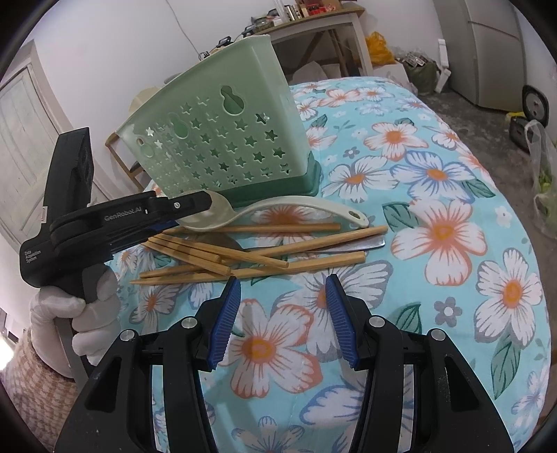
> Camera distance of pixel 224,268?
Roughly 15.3 cm.
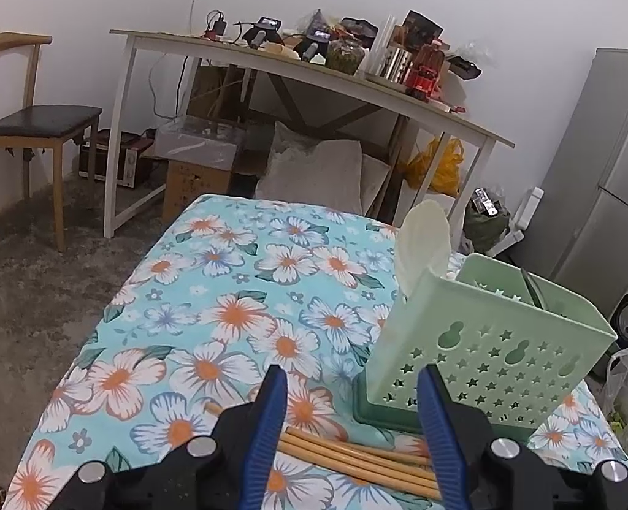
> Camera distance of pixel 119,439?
Roughly 19.4 cm.
